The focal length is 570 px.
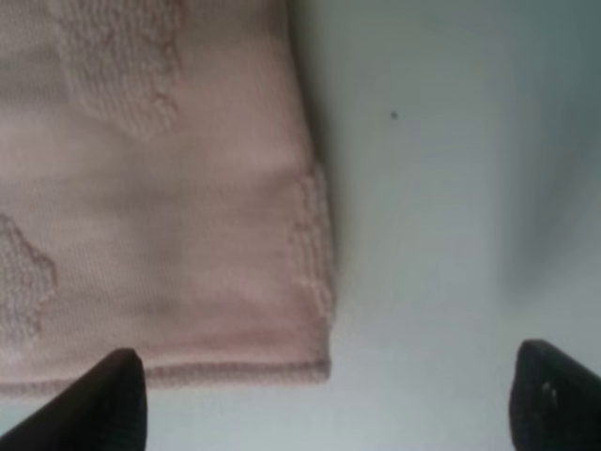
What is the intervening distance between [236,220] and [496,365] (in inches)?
2.95

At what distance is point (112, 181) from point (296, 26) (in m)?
0.057

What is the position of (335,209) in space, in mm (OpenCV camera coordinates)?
(9, -3, 140)

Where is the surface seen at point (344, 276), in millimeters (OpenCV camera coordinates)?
(11, 14, 144)

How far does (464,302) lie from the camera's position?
5.57 inches

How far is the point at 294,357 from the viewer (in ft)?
0.462

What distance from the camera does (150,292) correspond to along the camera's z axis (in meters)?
0.146

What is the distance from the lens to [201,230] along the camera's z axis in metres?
0.139

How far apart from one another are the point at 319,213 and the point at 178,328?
4.8 centimetres

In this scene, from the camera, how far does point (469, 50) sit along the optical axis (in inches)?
4.99

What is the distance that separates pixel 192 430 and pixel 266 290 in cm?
5.2

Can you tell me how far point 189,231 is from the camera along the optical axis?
0.139 metres

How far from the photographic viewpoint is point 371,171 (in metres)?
0.136

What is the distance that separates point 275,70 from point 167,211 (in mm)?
43

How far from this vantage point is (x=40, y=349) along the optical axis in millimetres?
151

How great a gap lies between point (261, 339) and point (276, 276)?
0.017 meters

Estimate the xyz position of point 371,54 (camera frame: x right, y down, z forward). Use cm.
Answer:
(1.6, -3.8, 12.9)

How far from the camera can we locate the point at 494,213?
0.443 ft
